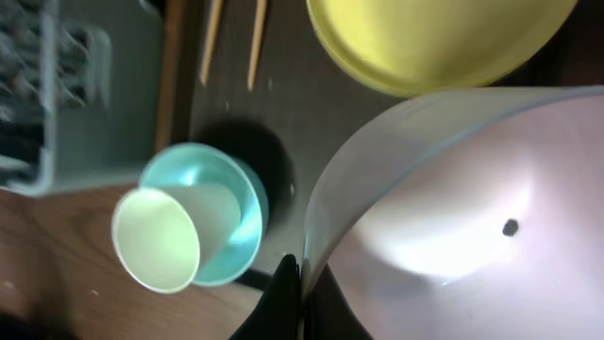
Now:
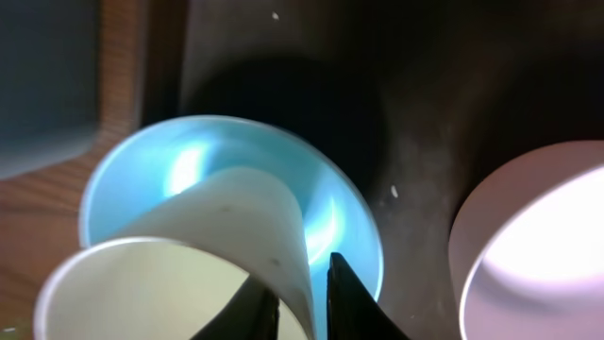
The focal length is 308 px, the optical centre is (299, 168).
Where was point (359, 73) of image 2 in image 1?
[266, 127]
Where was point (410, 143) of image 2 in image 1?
[296, 160]
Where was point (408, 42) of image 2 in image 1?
[286, 111]
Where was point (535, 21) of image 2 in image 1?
[341, 96]
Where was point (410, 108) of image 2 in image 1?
[292, 142]
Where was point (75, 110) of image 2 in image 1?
[140, 153]
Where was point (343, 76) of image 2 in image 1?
[259, 129]
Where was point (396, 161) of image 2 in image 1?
[291, 171]
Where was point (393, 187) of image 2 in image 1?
[291, 186]
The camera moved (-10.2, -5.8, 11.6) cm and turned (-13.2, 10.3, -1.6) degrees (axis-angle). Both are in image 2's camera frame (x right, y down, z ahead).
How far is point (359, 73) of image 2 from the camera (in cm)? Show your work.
Same point in image 1: (266, 127)
Lens distortion: small
Corrected for the turn = (266, 127) rotated by (13.2, -10.3, 1.6) degrees = (206, 46)
Parallax in x = 206 − 359 = -153 px
Pixels from centre = 206 − 299 = -93 px
Depth = (focal length × move right − pixels from centre × move ahead) / parallax = (308 × (-10.2) − (-93) × 11.6) / (-153) = (-3141.6 − (-1078.8)) / (-153) = -2062.8 / (-153) = 13.5 cm
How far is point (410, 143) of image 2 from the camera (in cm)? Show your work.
Same point in image 1: (296, 160)
Lens distortion: small
Corrected for the turn = (296, 160) rotated by (13.2, -10.3, 1.6) degrees = (240, 85)
Parallax in x = 240 − 410 = -170 px
Pixels from centre = 240 − 299 = -59 px
Depth = (focal length × move right − pixels from centre × move ahead) / parallax = (308 × (-10.2) − (-59) × 11.6) / (-170) = (-3141.6 − (-684.4)) / (-170) = -2457.2 / (-170) = 14.5 cm
